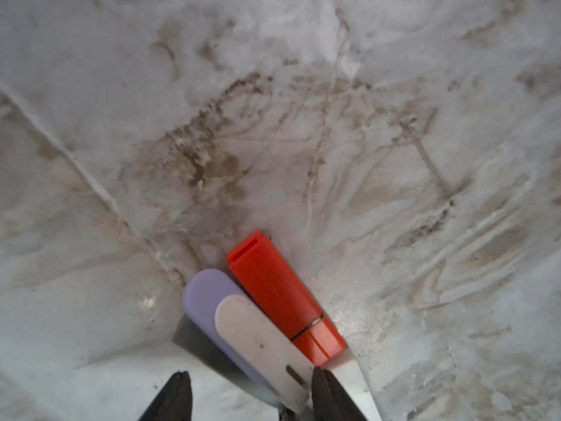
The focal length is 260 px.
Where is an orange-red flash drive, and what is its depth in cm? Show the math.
Position in the image: (259, 267)
Edges: (240, 243), (329, 358)
Size in the image = √((329 − 240)² + (358 − 243)²) = 145 px
Actual size ≈ 5.5 cm
Distance from the camera = focal length × actual size ÷ size in the image = 260 × 5.5 ÷ 145 = 9.9 cm
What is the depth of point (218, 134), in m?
0.089
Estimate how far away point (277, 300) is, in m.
0.096
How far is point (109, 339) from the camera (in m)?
0.105
